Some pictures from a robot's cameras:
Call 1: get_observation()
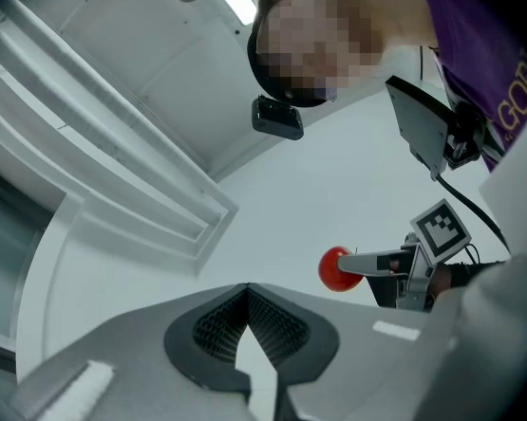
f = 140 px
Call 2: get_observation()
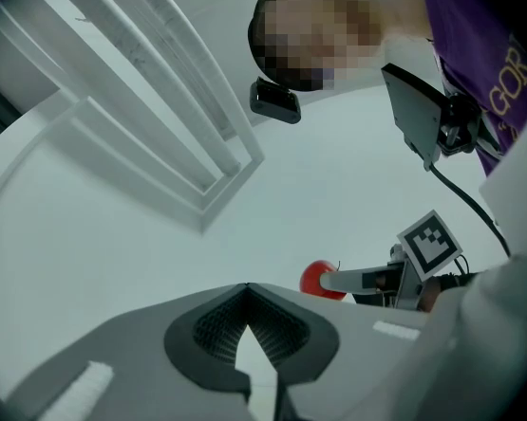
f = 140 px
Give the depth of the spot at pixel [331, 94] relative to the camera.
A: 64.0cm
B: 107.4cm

B

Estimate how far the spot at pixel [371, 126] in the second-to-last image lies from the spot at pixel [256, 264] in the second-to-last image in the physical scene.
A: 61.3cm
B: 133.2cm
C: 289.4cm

B

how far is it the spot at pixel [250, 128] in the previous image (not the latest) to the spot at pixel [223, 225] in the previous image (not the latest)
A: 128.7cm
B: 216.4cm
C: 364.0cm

A

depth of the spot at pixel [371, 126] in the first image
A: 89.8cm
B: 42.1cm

A

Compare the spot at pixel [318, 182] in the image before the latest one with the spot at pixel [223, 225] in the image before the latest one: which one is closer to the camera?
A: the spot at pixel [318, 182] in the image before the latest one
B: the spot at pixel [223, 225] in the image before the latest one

A

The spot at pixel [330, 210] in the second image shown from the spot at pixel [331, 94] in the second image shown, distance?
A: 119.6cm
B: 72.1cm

A

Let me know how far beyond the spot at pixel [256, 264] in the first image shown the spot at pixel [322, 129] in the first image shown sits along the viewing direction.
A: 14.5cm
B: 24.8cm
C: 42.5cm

B

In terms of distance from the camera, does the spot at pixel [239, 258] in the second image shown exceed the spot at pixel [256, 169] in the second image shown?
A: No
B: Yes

A

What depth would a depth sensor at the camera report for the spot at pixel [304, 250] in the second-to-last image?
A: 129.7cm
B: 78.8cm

B

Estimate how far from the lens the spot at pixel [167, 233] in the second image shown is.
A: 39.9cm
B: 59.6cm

B

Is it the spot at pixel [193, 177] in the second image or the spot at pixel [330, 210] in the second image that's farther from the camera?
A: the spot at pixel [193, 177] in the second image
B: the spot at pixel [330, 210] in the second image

A

